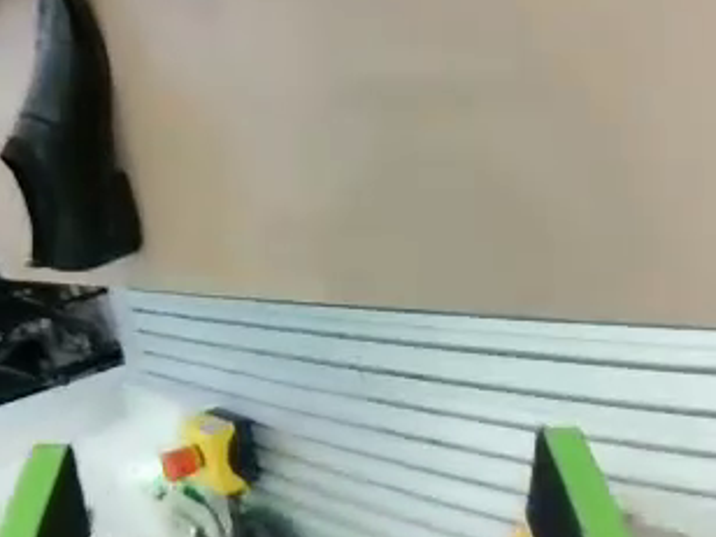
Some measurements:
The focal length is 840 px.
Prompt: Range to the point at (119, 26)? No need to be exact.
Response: about 68 cm

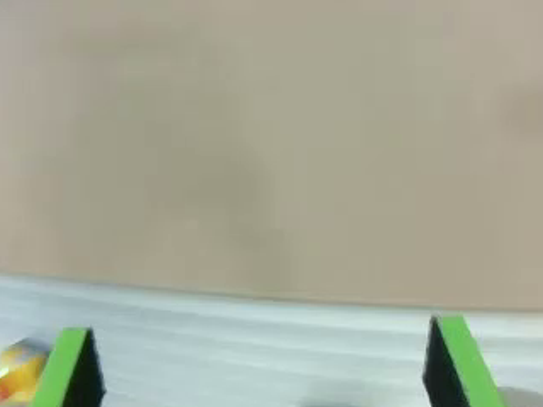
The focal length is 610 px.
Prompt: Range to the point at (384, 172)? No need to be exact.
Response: about 36 cm

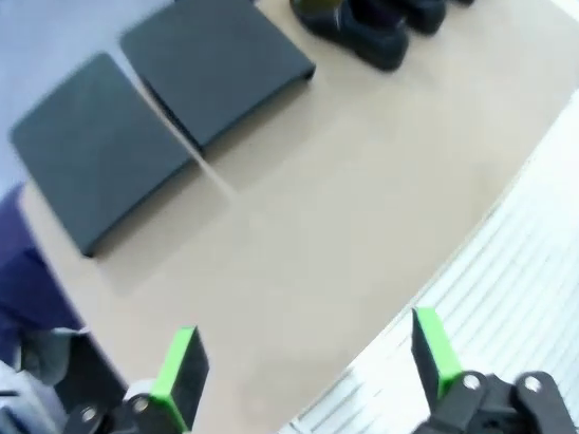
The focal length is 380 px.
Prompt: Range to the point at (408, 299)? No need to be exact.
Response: about 50 cm

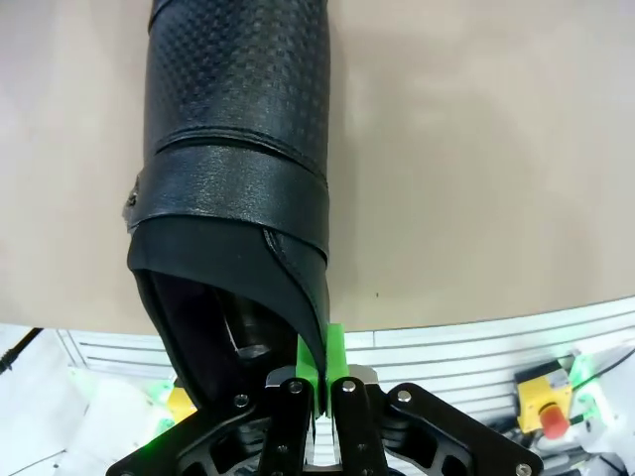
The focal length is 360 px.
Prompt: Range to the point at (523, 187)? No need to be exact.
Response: about 19 cm

